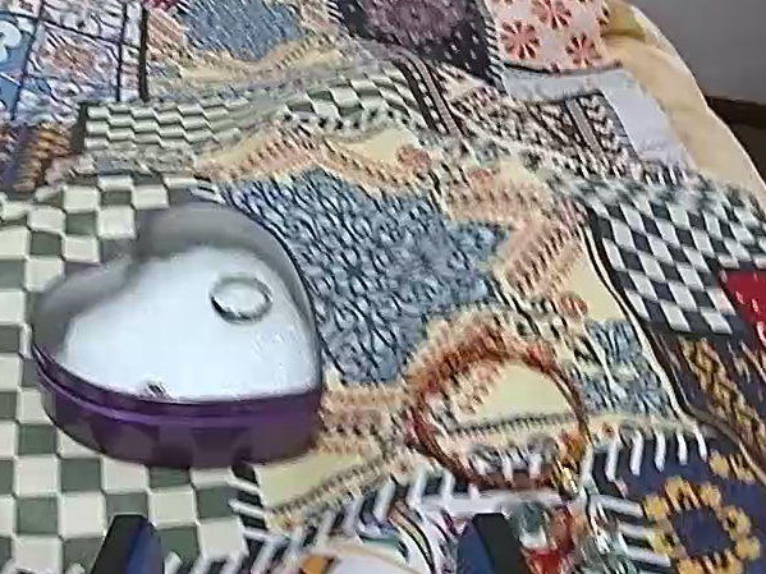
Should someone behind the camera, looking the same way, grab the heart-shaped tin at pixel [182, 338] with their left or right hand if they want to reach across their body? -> right
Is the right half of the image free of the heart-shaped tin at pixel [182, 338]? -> yes
